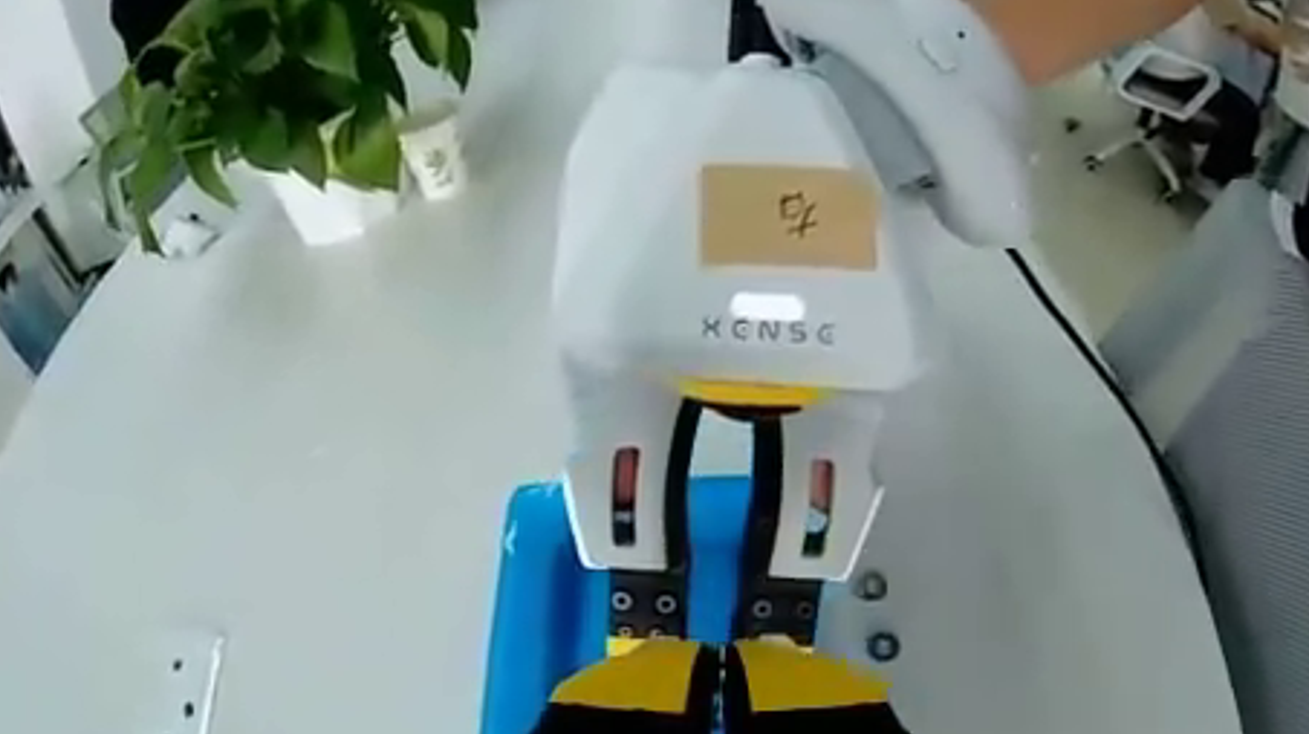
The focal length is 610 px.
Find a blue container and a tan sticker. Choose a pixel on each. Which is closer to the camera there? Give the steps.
Blue container: pixel (550, 602), depth ≈ 27.0 cm
Tan sticker: pixel (770, 218), depth ≈ 8.4 cm
Comparison: 8.4 < 27.0
Closer to the camera: tan sticker
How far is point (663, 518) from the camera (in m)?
0.158
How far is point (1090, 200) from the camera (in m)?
1.734
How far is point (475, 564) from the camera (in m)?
0.293
